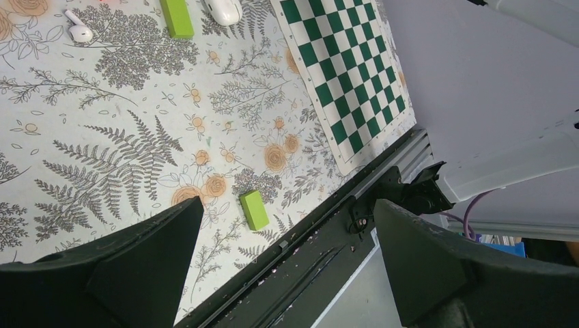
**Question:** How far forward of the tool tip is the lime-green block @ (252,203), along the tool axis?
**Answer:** Still 0.133 metres.

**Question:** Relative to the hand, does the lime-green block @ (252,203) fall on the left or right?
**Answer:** The lime-green block @ (252,203)? left.

